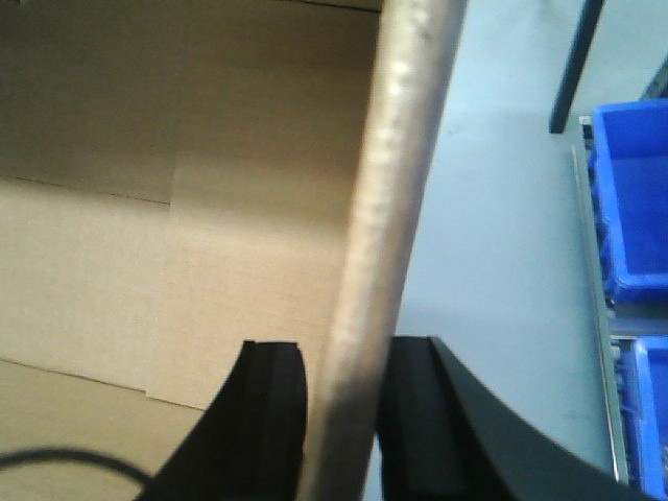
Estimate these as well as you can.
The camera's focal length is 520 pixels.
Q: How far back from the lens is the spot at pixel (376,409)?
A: 89 millimetres
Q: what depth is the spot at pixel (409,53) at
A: 75 millimetres
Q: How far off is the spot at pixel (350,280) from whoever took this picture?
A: 82 millimetres
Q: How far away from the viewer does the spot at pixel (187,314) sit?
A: 333 millimetres
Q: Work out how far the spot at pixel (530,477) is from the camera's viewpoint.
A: 65 millimetres
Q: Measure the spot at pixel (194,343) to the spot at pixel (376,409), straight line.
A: 263 millimetres
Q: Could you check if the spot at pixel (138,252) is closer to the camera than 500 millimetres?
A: Yes
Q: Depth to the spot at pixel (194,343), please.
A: 331 millimetres
